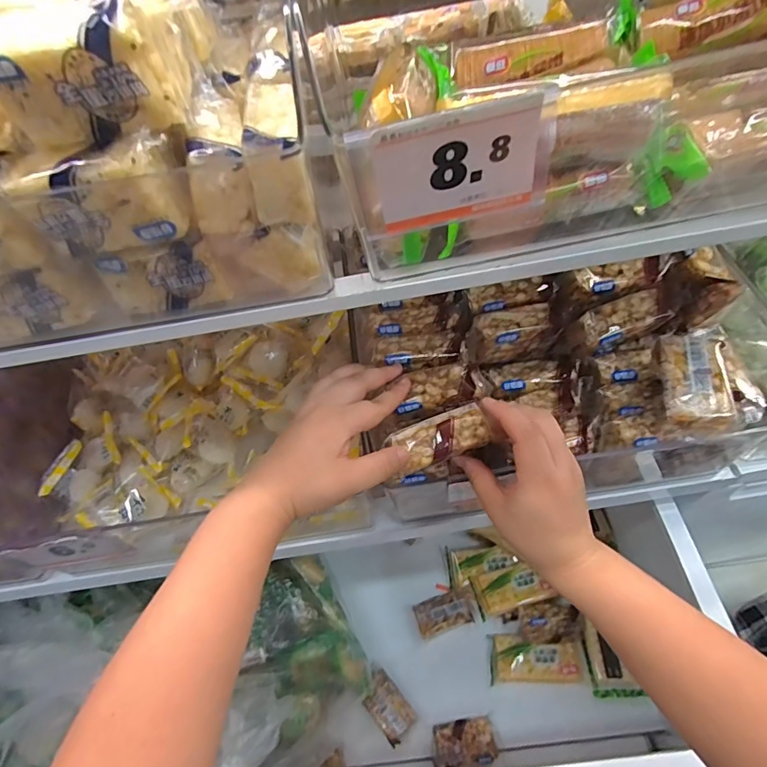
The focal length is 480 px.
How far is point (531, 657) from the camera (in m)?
0.649
